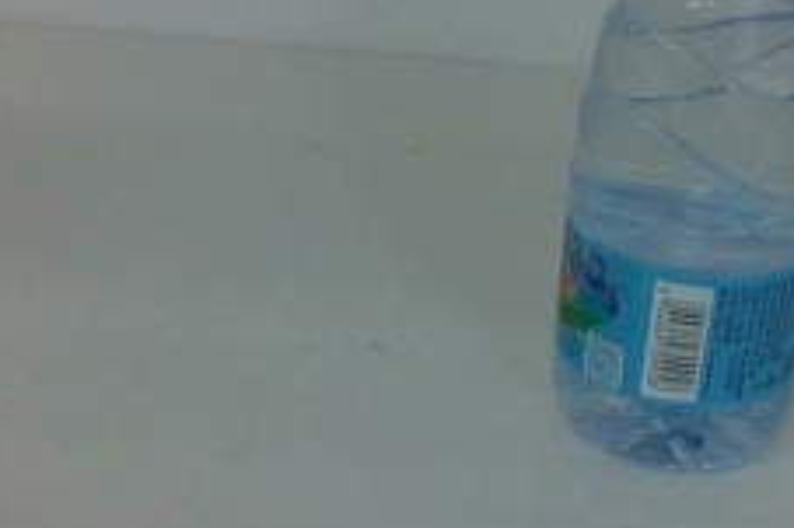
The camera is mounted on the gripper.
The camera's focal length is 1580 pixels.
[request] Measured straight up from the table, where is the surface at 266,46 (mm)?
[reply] It's 0 mm up.
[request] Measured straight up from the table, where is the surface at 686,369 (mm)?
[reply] It's 34 mm up.
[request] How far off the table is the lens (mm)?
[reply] The camera is at 251 mm.
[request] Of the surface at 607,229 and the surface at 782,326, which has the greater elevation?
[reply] The surface at 607,229 is higher.
